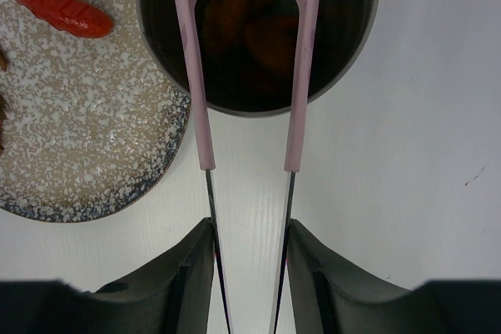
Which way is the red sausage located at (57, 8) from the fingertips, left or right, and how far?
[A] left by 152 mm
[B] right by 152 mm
A
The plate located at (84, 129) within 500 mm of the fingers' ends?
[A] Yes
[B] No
A
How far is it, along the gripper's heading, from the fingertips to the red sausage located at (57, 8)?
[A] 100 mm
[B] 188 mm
B
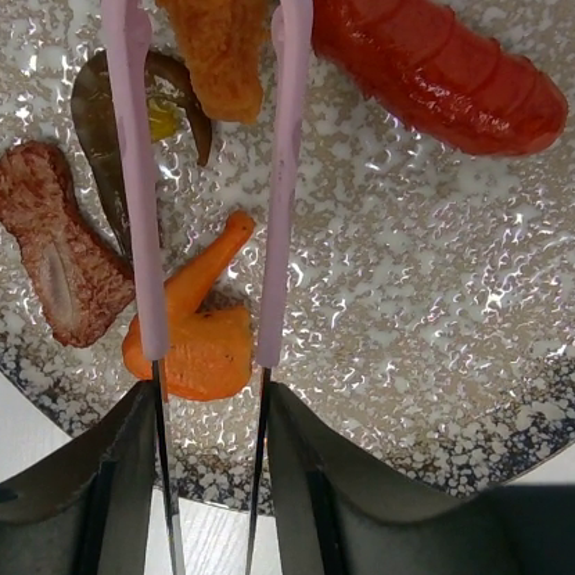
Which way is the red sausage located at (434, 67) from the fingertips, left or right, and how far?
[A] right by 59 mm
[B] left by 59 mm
A
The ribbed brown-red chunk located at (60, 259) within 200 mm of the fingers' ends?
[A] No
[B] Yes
B
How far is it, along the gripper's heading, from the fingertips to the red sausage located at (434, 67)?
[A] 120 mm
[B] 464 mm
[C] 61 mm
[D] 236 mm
C
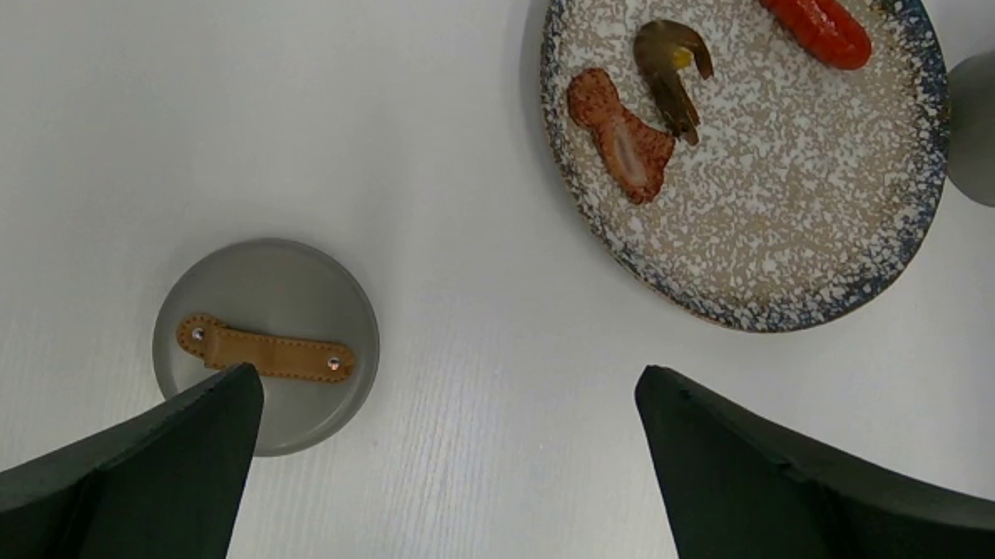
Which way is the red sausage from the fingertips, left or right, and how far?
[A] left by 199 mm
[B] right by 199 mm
B
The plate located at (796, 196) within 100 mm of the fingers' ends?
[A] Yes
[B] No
B
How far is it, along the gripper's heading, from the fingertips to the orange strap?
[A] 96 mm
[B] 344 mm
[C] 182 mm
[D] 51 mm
A
